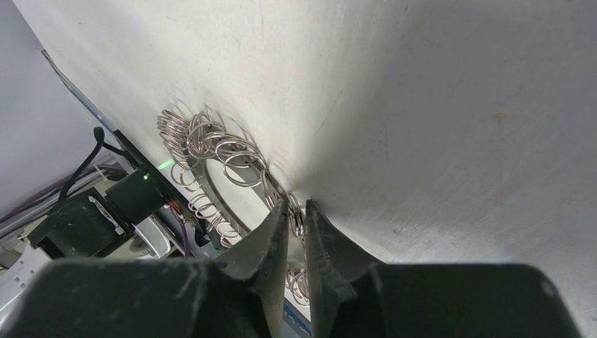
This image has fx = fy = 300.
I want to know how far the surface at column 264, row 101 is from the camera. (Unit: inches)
~5.0 inches
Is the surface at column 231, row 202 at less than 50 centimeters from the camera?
yes
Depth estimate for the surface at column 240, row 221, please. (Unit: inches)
~10.4 inches
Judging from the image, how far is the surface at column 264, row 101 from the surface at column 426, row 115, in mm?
~69 millimeters
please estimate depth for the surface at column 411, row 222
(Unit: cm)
~11.1 centimeters
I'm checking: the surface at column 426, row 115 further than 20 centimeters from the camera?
no
